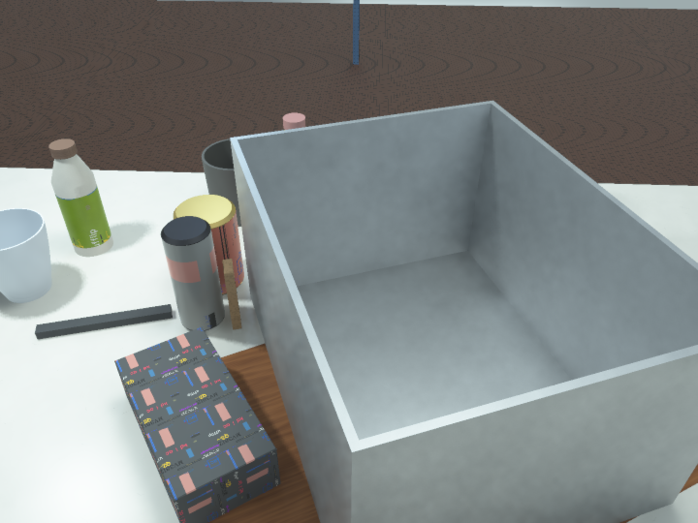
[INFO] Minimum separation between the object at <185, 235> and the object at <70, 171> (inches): 7.1
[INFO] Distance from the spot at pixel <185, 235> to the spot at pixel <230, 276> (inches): 2.6
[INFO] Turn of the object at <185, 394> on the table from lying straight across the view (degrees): 58
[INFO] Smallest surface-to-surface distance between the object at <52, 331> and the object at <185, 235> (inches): 0.4
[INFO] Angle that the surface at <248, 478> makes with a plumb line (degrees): 0
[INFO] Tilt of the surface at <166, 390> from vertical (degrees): 90
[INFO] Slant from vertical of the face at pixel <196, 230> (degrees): 88
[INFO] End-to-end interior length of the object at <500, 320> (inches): 15.1
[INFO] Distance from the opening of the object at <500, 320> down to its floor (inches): 8.4
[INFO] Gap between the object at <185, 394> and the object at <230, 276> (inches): 2.1
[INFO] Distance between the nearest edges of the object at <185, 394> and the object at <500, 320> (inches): 1.0
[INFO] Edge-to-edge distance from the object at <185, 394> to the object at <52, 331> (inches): 3.6
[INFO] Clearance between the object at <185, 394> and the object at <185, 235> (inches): 1.9
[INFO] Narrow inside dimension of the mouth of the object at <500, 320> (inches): 11.6
